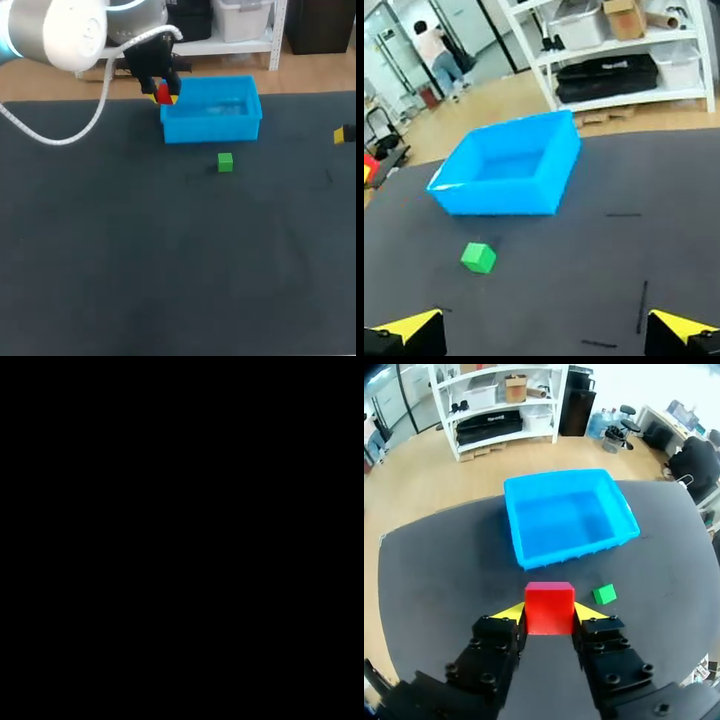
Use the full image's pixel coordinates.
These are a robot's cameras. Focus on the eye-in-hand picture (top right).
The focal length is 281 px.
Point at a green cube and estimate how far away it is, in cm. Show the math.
Pixel: (479, 257)
Edges: (460, 258), (496, 258)
Size in pixels = 496 − 460 = 36 px
Actual size ≈ 4.9 cm
Distance from the camera = focal length × actual size / size in pixels = 281 × 4.9 / 36 = 38.2 cm
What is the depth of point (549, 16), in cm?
167.7
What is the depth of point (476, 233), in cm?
43.4
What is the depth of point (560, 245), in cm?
35.3
